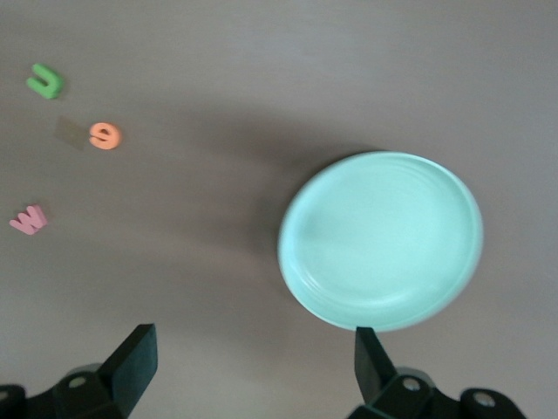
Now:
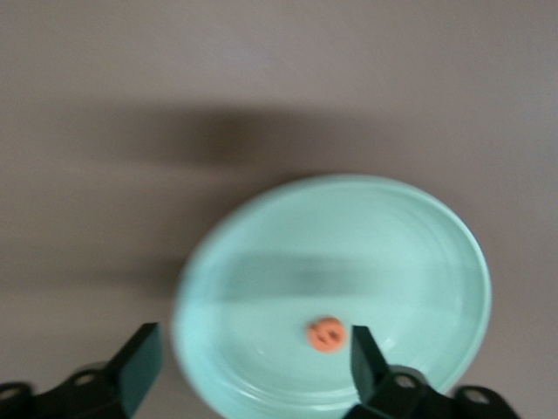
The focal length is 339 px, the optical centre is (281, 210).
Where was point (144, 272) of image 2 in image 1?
[265, 191]
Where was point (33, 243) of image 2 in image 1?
[205, 158]
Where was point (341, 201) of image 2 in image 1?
[399, 169]
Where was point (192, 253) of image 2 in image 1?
[298, 185]
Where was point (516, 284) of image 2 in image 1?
[500, 251]
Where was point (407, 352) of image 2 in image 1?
[418, 281]
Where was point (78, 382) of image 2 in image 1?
on the gripper
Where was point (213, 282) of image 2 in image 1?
[309, 204]
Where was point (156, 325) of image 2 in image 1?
on the gripper
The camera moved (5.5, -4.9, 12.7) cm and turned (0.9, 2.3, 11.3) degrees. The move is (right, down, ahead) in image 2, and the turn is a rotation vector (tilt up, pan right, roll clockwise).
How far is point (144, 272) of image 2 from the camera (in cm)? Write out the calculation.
Match in image 1: (265, 191)
Lens distortion: small
Without the rotation = (265, 191) rotated by (-0.9, -2.3, -11.3) degrees = (249, 201)
Disparity in x = 249 - 144 = 105 px
Pixels from centre = 249 - 281 = -32 px
Depth = (focal length · move right - pixels from centre · move ahead) / disparity = (339 · 5.5 - (-32) · 12.7) / 105 = (1864.5 - (-406.4)) / 105 = 2270.9 / 105 = 21.6 cm
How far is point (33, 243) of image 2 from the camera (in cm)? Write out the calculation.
Match in image 1: (205, 158)
Lens distortion: small
Without the rotation = (205, 158) rotated by (-0.9, -2.3, -11.3) degrees = (183, 180)
Disparity in x = 183 - 33 = 150 px
Pixels from centre = 183 - 281 = -98 px
Depth = (focal length · move right - pixels from centre · move ahead) / disparity = (339 · 5.5 - (-98) · 12.7) / 150 = (1864.5 - (-1244.6)) / 150 = 3109.1 / 150 = 20.7 cm
